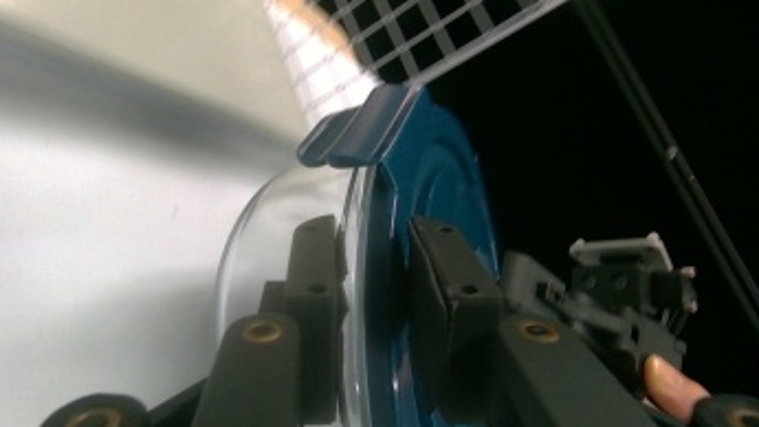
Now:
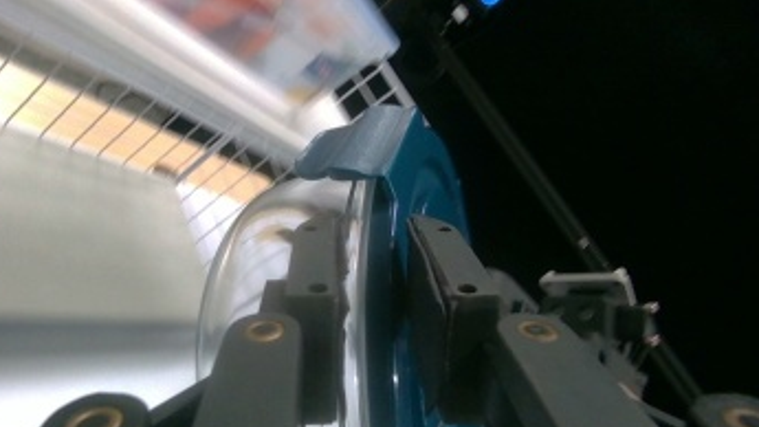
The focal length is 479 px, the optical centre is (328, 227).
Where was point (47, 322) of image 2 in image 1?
[127, 91]
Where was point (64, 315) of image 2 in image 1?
[150, 84]
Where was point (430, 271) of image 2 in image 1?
on the gripper
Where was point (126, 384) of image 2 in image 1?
[220, 189]
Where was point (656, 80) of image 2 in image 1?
out of view
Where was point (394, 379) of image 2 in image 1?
moved
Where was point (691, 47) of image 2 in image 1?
out of view
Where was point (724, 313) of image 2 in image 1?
out of view
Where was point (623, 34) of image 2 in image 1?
out of view
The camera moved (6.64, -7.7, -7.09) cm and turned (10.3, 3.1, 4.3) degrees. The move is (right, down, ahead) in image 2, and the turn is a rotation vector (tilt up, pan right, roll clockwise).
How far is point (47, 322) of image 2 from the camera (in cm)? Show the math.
In image 1: (127, 91)
Lens distortion: small
Corrected for the turn = (127, 91) rotated by (-10.3, -3.1, -4.3) degrees = (96, 194)
Parallax in y = 194 − 322 = -128 px
Pixels from centre = 194 − 227 = -33 px
Depth = (focal length × move down − pixels from centre × move ahead) ÷ parallax = (479 × (-7.7) − (-33) × (-7.09)) ÷ (-128) = (-3688.3 − 233.97) ÷ (-128) = -3922.27 ÷ (-128) = 30.6 cm
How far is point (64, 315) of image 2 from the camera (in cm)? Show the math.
In image 1: (150, 84)
Lens distortion: small
Corrected for the turn = (150, 84) rotated by (-10.3, -3.1, -4.3) degrees = (120, 186)
Parallax in y = 186 − 315 = -129 px
Pixels from centre = 186 − 227 = -41 px
Depth = (focal length × move down − pixels from centre × move ahead) ÷ parallax = (479 × (-7.7) − (-41) × (-7.09)) ÷ (-129) = (-3688.3 − 290.69) ÷ (-129) = -3978.99 ÷ (-129) = 30.8 cm
